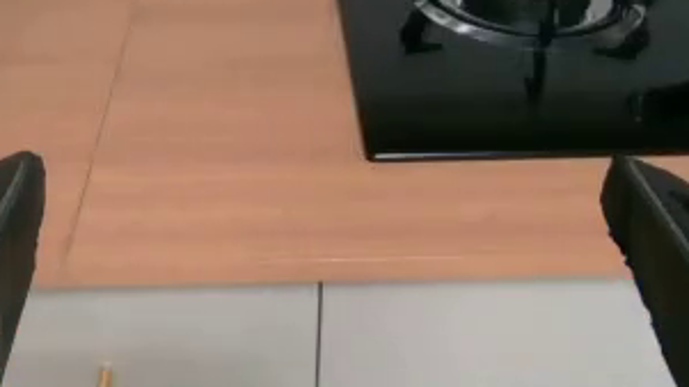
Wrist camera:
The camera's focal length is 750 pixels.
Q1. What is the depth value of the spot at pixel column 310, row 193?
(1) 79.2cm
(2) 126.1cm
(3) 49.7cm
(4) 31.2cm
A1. 3

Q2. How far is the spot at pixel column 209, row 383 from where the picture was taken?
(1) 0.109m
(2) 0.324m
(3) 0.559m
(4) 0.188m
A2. 3

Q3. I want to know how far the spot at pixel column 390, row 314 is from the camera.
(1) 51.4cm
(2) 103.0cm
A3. 1

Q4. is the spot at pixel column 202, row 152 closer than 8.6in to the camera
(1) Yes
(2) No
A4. 2

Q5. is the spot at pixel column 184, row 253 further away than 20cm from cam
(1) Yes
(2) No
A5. 1

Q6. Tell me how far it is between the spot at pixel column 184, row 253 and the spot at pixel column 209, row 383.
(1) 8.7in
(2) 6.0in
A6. 2

